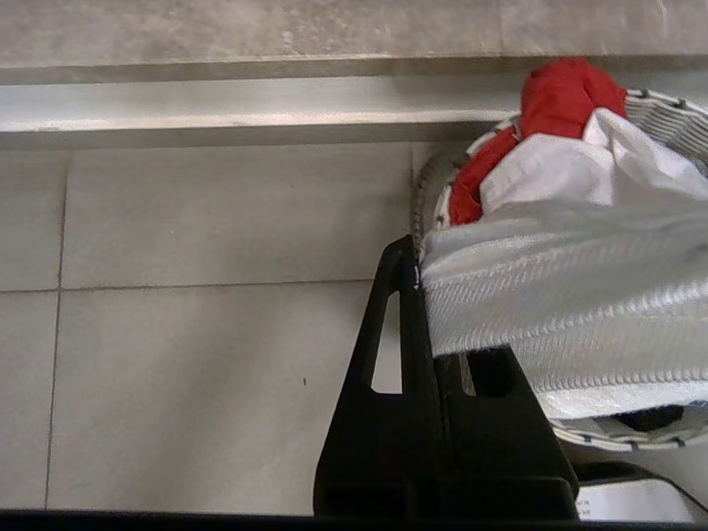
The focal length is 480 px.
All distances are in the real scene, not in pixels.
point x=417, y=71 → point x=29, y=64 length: 0.464 m
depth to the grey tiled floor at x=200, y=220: 0.811 m
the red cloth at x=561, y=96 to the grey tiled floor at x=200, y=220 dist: 0.583 m
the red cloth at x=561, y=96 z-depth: 0.460 m
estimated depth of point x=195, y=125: 0.797 m
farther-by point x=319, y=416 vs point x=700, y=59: 0.167 m
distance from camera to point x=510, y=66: 0.589 m
